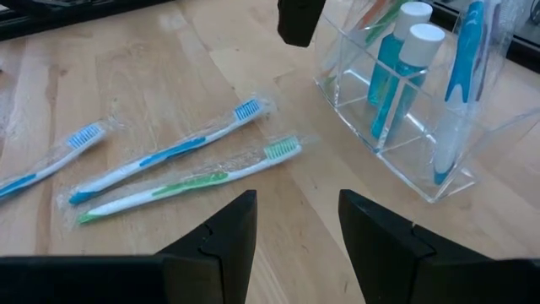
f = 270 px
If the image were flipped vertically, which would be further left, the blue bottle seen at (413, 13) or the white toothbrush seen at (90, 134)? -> the white toothbrush
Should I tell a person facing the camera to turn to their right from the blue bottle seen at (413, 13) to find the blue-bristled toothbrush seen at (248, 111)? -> yes
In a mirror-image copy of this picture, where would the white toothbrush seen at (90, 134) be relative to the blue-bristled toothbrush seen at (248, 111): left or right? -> right
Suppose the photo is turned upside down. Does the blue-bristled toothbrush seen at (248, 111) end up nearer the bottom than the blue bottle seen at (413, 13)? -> no
